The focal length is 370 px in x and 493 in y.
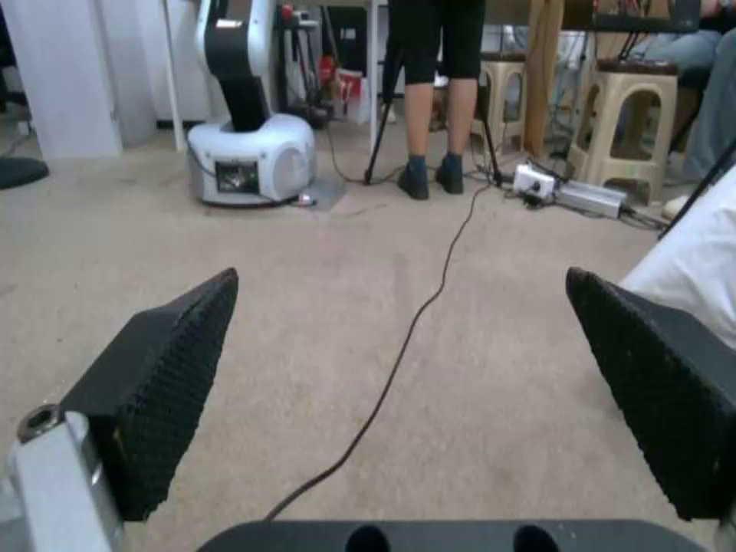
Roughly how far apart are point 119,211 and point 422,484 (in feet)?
4.718

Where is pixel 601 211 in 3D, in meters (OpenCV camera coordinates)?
(0.968, -0.197, 1.548)

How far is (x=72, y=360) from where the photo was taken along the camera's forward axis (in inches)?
32.26

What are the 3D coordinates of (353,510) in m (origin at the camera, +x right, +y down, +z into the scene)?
(-0.025, 0.276, 0.576)

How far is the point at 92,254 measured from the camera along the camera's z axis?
1.191 meters

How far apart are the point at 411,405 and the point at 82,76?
2157 millimetres

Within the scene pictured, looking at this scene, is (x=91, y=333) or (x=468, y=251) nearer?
(x=91, y=333)

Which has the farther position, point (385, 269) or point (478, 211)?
point (478, 211)

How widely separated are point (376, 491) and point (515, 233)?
1022 millimetres

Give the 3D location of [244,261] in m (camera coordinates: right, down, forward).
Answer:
(-0.397, -0.031, 1.171)

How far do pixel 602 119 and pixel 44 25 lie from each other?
265.1 cm

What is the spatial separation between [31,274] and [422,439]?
1.185m

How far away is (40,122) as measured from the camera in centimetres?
192.2

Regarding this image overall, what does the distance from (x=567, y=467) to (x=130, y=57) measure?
8.563 ft

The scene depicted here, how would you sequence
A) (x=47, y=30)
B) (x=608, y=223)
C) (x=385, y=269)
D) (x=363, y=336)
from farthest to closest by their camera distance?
(x=47, y=30) → (x=608, y=223) → (x=385, y=269) → (x=363, y=336)

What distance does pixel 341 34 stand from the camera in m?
3.223

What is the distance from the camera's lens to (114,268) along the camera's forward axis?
3.679 feet

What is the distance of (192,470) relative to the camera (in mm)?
612

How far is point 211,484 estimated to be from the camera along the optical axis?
0.599 meters

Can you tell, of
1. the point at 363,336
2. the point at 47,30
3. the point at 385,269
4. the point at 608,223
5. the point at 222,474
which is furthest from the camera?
the point at 47,30

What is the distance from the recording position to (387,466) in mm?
637

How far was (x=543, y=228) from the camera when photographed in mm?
1429

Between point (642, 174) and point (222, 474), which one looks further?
point (642, 174)
